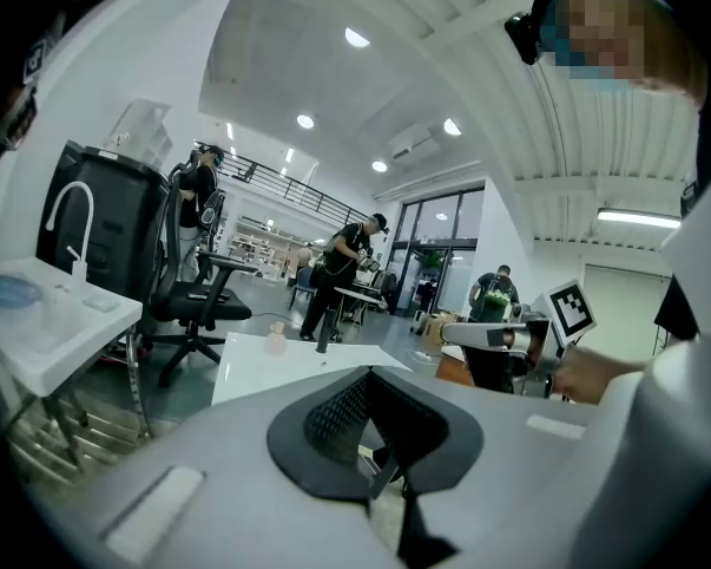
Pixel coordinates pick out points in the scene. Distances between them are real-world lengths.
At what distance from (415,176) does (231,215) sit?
19.114 feet

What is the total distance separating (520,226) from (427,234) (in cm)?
336.8

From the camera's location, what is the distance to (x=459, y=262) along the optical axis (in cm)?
433.8

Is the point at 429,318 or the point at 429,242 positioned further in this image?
the point at 429,242

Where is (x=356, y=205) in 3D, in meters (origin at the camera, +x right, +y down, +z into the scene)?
(0.022, -2.925, 6.301)

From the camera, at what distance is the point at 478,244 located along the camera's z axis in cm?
355.4

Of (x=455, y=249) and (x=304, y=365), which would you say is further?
(x=455, y=249)

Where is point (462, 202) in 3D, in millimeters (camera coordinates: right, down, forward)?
(3116, -2418, 4414)

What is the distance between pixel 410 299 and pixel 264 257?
15.745 ft

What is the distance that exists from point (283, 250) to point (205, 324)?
5031 millimetres

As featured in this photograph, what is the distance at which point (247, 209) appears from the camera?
15.248ft

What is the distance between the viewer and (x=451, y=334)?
20.5cm

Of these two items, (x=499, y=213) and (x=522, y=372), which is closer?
(x=522, y=372)

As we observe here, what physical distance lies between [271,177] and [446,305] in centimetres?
649.6

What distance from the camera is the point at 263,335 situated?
5.431ft

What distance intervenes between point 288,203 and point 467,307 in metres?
5.699

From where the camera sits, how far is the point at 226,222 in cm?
431.4

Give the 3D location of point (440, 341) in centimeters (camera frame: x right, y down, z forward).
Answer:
(173.4, 118.7, 333.2)

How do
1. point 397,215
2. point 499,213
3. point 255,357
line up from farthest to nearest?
point 397,215
point 499,213
point 255,357

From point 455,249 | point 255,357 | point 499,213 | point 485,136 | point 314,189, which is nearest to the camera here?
point 255,357

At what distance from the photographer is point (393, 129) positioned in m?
4.043

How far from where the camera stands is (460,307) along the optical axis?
404.3 centimetres

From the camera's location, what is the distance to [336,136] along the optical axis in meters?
4.593
